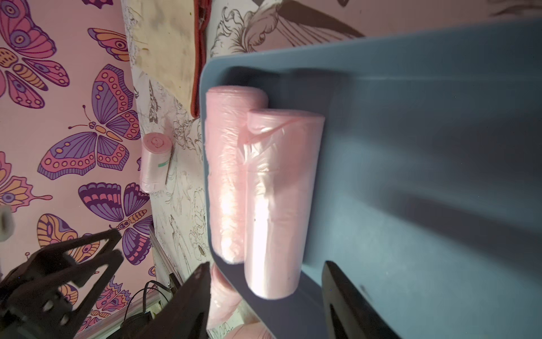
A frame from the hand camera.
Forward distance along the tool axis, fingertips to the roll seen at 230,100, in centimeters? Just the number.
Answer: 7.2
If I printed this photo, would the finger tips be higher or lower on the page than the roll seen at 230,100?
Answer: lower
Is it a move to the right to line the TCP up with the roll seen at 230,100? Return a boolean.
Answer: false
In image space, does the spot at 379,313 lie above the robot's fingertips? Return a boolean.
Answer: false
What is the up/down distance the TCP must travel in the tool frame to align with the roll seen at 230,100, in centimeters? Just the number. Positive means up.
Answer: +6.7
